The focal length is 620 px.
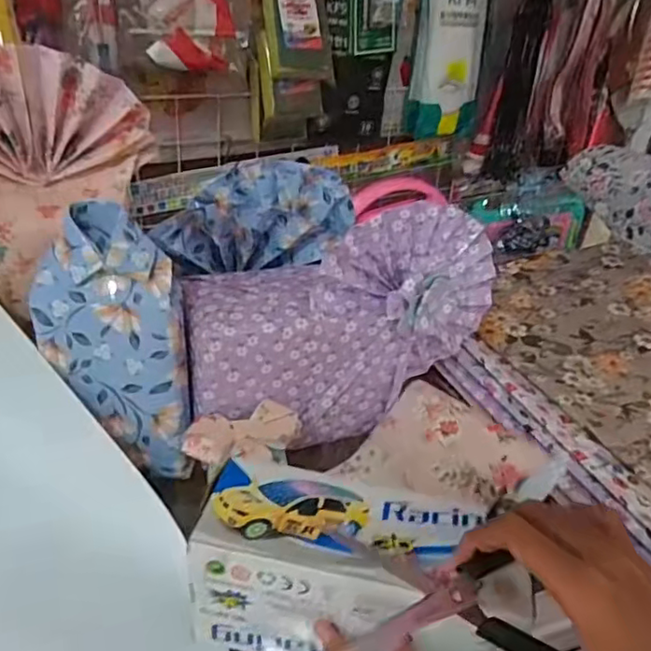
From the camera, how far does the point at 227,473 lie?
40.3 centimetres

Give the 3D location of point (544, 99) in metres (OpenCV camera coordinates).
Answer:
(0.342, -0.354, 0.956)

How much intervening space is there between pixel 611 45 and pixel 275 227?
72.1 centimetres

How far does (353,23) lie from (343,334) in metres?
0.496

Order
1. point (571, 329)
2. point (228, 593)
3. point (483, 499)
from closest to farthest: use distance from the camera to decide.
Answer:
1. point (228, 593)
2. point (483, 499)
3. point (571, 329)

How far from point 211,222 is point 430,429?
253mm

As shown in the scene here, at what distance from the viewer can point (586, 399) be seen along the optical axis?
56.0 centimetres

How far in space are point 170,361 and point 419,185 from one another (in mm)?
686

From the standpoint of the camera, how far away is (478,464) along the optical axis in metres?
0.485

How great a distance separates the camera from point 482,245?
528 millimetres

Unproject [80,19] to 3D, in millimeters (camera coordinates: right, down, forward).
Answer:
(-260, -325, 640)

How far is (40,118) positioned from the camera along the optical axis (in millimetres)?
456

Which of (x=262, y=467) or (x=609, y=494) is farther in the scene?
(x=609, y=494)

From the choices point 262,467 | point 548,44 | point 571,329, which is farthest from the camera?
point 548,44

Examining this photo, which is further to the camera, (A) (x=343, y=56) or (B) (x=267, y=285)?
(A) (x=343, y=56)

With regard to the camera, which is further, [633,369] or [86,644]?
[633,369]

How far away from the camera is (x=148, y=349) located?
1.478 ft

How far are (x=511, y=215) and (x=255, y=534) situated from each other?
90.0 cm

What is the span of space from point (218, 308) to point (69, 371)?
0.118m

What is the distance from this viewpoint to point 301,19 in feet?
2.346

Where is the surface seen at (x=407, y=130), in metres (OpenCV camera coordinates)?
(0.126, -0.299, 0.935)

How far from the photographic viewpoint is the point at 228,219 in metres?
0.525

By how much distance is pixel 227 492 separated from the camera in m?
0.386
